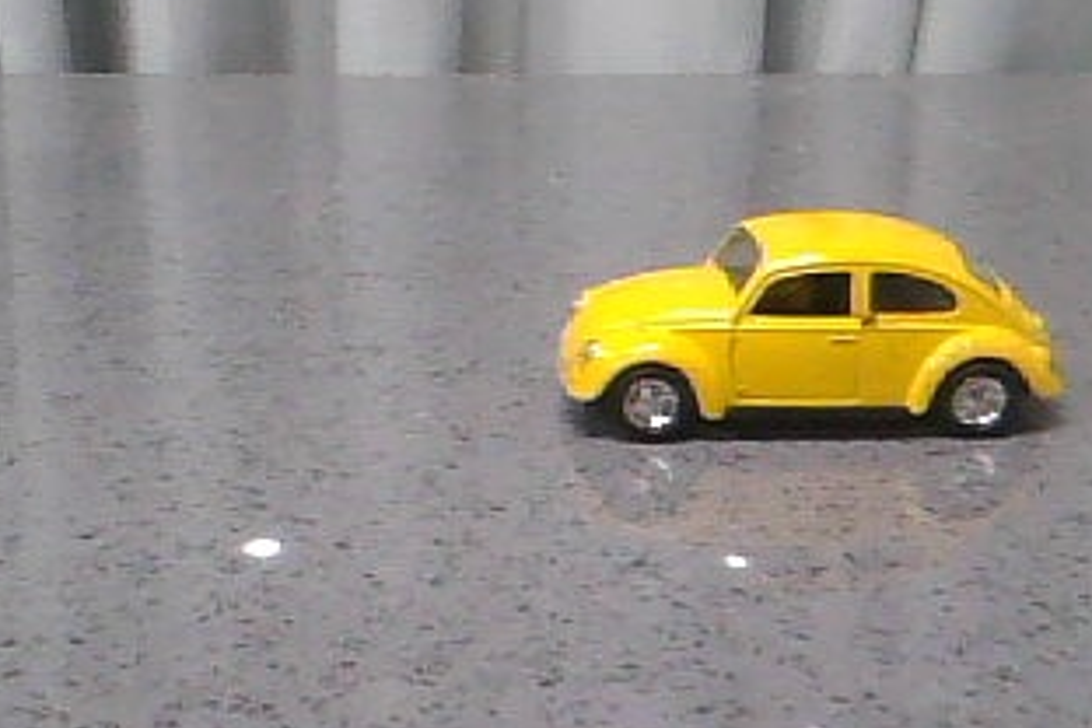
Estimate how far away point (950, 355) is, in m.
0.355
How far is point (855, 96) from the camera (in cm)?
75.1
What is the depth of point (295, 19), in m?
0.843
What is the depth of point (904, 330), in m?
0.354
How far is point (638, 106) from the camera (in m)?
0.756
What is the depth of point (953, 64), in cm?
75.2
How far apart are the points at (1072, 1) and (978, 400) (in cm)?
50.0
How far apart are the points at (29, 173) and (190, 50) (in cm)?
9.0
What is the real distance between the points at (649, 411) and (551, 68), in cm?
46.7
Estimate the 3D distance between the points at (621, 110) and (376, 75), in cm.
11.0
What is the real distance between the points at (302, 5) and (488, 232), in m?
0.143
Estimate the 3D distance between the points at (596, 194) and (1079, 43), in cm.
23.2
